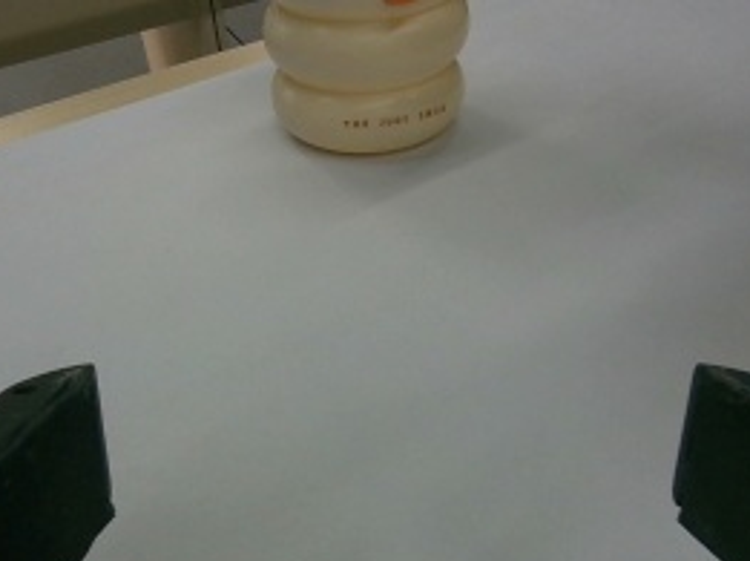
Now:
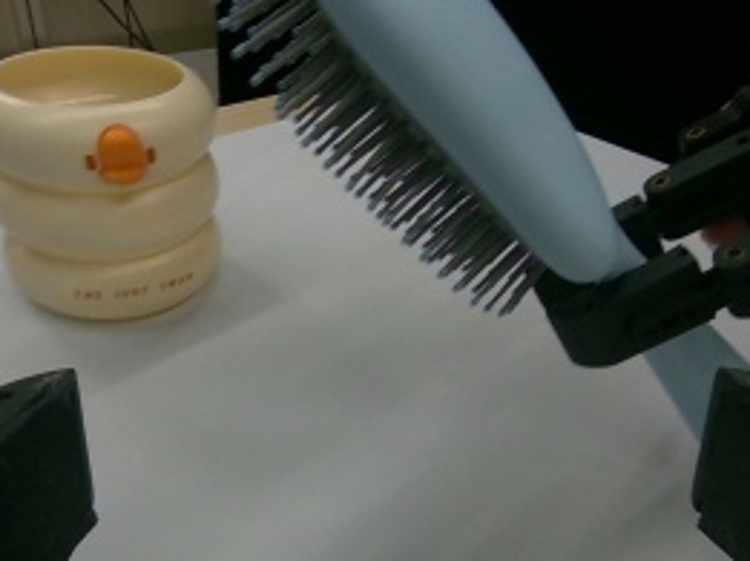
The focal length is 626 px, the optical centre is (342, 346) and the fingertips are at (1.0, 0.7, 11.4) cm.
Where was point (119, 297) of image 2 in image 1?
[383, 125]
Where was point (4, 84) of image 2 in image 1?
out of view
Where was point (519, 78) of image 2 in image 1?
out of view
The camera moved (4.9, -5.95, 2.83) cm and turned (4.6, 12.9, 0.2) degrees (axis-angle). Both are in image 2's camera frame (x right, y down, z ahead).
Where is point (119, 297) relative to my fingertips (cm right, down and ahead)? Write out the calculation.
Same point in image 1: (383, 125)
Lens distortion: small
Corrected for the turn = (383, 125) rotated by (-4.6, -12.9, -0.2) degrees = (241, 178)
Shift in x = 241 − 119 = 122 px
Pixels from centre = 241 − 342 = -101 px
Depth = (focal length × move right − pixels from centre × move ahead) / shift = (626 × 4.9 − (-101) × 2.83) / 122 = (3067.4 − (-285.83)) / 122 = 3353.23 / 122 = 27.5 cm
Right of the camera = (x − centre x) × depth / focal length = (119 − 342) × 27.5 / 626 = -9.8 cm
Down from the camera = (y − centre y) × depth / focal length = (297 − 346) × 27.5 / 626 = -2.2 cm
From the fingertips = (right, down, depth) − fingertips = (-9.8, -2.2, 27.5) − (1.0, 0.7, 11.4) = (-10.8, -2.9, 16.1) cm
Between the fingers? no
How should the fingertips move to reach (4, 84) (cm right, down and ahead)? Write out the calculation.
Same point in image 1: out of view, so can't triangulate
Estimated depth ≈ 26.5 cm
Right of the camera ≈ -14.5 cm
Down from the camera ≈ -11.2 cm
From the fingertips = (right, down, depth) − fingertips = (-14.5, -11.2, 26.5) − (1.0, 0.7, 11.4) = (-15.5, -11.9, 15.1) cm
Between the fingers? no
